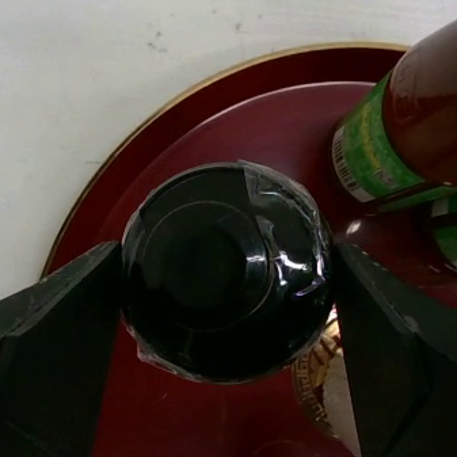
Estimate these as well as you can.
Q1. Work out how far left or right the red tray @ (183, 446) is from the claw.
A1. I'd say 1 in to the left.

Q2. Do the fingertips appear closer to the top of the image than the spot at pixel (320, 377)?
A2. Yes.

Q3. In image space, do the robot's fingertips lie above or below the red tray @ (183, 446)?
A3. The robot's fingertips appear above the red tray @ (183, 446) in the photo.

